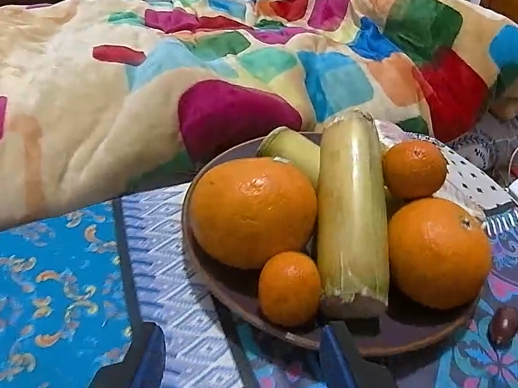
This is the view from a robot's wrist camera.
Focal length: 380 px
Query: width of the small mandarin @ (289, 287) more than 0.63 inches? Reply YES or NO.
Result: YES.
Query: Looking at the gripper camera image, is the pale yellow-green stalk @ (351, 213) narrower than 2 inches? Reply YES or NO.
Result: YES.
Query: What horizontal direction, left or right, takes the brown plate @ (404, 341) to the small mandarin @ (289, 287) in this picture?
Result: Left.
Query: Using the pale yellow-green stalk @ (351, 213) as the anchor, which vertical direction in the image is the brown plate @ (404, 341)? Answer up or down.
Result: Down.
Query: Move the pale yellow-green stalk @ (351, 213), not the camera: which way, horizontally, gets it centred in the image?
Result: Left.
